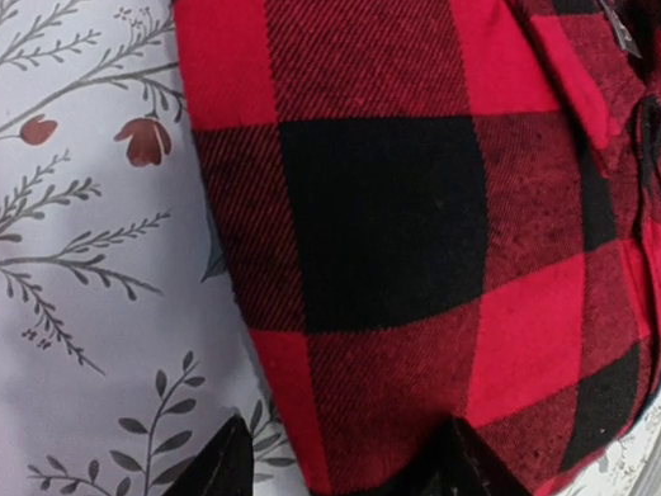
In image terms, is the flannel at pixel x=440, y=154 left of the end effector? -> No.
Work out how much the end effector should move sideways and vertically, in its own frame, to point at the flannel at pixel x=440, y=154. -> Right: 1.7 cm, up: 6.5 cm.
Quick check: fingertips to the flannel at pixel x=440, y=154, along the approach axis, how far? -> About 1.1 cm.
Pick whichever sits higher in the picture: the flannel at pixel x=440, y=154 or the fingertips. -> The flannel at pixel x=440, y=154.
